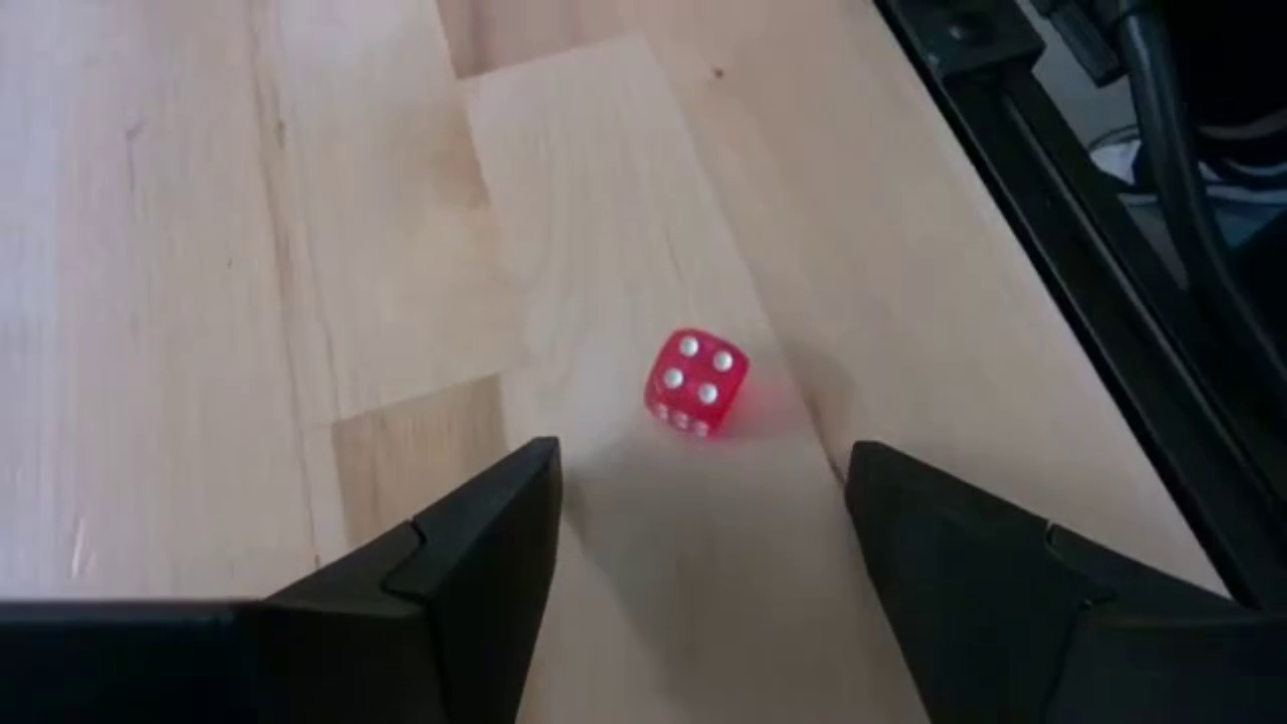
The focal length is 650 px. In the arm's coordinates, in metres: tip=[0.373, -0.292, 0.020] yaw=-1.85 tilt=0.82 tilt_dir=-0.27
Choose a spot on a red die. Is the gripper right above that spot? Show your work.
Red die: pixel (696, 383)
Going straight down, the gripper lands at: (708, 481)
Error right in the image ≈ -0.002 m
Error up in the image ≈ 0.012 m
Image right, in the arm's axes = (cos(yaw), sin(yaw)) = (cos(-1.85), sin(-1.85)) = (-0.276, -0.961)
Image up, in the arm's axes = (-sin(yaw), cos(yaw)) = (0.961, -0.276)
Move = error right × image right + error up × image up = -0.002 × (-0.276, -0.961) + 0.012 × (0.961, -0.276) = (0.012, -0.001) m
Target = tip + move = (0.373, -0.292) + (0.012, -0.001) = (0.385, -0.293) m
Length of the move = √(0.012² + (-0.001)²) = 0.012 m
Lined up (within 0.02 m)? 0.012 < 0.02, so yes
